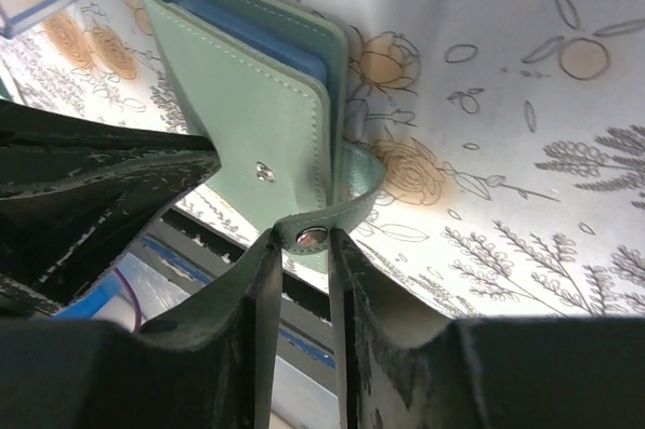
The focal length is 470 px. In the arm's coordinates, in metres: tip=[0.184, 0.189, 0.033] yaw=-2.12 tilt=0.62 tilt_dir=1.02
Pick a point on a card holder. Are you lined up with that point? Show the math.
Card holder: pixel (298, 179)
Where the gripper would land, going straight down: (304, 237)
Gap right in the image ≈ -0.010 m
Gap up in the image ≈ 0.011 m
Image right, in the arm's axes = (cos(yaw), sin(yaw)) = (cos(-2.12), sin(-2.12)) = (-0.522, -0.853)
Image up, in the arm's axes = (-sin(yaw), cos(yaw)) = (0.853, -0.522)
Move = gap right * image right + gap up * image up = -0.010 * (-0.522, -0.853) + 0.011 * (0.853, -0.522) = (0.015, 0.003) m
Goal = tip + move = (0.184, 0.189) + (0.015, 0.003) = (0.199, 0.192) m
Distance to move = sqrt(0.015^2 + 0.003^2) = 0.015 m
Lined up (within 0.02 m)? 0.015 < 0.02, so yes
